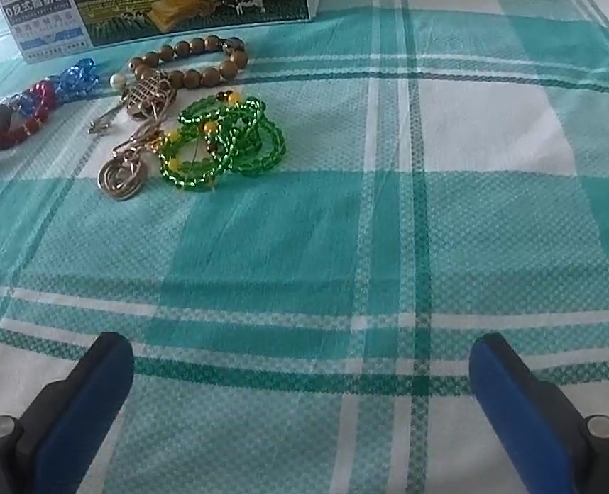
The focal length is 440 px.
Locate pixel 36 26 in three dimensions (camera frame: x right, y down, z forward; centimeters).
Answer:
(-23.2, -18.5, 28.9)

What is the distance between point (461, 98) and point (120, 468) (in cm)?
23.0

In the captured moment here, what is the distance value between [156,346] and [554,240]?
0.159 m

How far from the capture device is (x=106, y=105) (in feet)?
0.824

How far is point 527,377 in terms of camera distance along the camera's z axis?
0.283 ft

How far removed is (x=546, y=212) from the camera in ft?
0.537

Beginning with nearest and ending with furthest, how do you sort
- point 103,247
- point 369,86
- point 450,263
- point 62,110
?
point 450,263, point 103,247, point 369,86, point 62,110

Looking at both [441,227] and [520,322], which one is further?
[441,227]

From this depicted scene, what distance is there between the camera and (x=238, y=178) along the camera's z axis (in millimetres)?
196

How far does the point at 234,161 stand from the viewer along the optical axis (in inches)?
7.79

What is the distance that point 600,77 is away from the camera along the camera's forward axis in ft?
0.705

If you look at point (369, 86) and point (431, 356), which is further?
point (369, 86)

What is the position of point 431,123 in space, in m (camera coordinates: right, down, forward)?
(0.063, -0.060, 0.204)

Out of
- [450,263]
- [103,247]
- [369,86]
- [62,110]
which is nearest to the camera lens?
[450,263]

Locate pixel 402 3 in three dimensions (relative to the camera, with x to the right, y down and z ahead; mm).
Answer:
(76, -184, 290)

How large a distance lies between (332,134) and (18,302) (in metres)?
0.170

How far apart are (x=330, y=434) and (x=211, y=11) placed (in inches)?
11.28

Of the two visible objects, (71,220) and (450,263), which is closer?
(450,263)

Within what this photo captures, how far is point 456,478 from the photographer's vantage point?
0.112 meters

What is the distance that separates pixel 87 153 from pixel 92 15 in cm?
15.0

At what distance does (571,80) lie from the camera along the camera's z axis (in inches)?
8.49

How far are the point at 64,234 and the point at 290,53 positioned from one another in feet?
0.569

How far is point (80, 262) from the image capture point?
17.7cm
